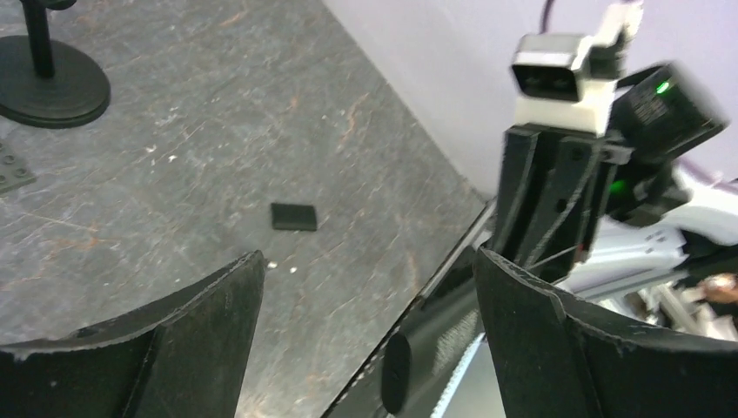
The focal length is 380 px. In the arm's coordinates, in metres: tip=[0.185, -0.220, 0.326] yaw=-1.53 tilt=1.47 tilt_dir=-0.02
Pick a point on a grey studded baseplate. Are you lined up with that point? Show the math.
Grey studded baseplate: pixel (16, 176)
Spot straight below the gripper: (198, 374)
Gap right in the image ≈ -0.205 m
Gap up in the image ≈ 0.154 m
Image right, in the arm's axes = (cos(yaw), sin(yaw)) = (cos(-1.53), sin(-1.53)) = (0.041, -0.999)
Image up, in the arm's axes = (-sin(yaw), cos(yaw)) = (0.999, 0.041)
Move = gap right × image right + gap up × image up = -0.205 × (0.041, -0.999) + 0.154 × (0.999, 0.041) = (0.145, 0.211) m
Target = tip + move = (0.185, -0.220) + (0.145, 0.211) = (0.330, -0.009) m
Length of the move = √(0.145² + 0.211²) = 0.256 m
Lined up (within 0.02 m)? 0.256 ≥ 0.02, so no
